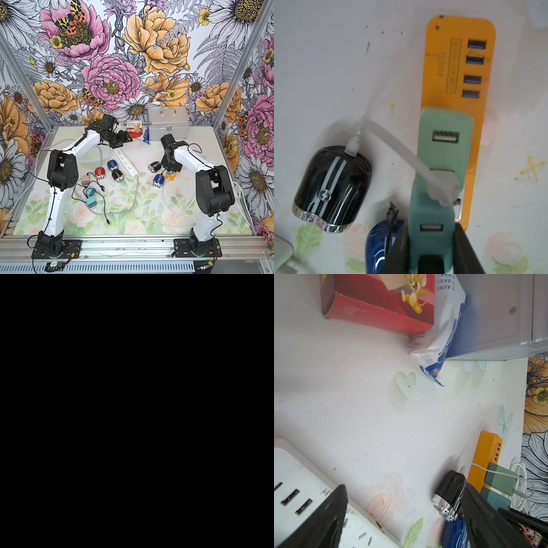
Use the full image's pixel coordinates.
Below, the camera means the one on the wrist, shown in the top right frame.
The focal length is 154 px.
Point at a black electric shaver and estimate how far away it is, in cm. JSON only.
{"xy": [334, 187], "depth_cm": 13.9}
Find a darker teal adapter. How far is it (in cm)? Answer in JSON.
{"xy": [429, 227], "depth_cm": 7.7}
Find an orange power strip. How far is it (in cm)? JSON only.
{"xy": [454, 61], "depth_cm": 11.3}
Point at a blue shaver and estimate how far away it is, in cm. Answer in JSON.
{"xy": [379, 244], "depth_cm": 15.1}
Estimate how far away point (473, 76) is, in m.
0.115
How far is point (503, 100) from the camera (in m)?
0.147
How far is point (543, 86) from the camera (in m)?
0.143
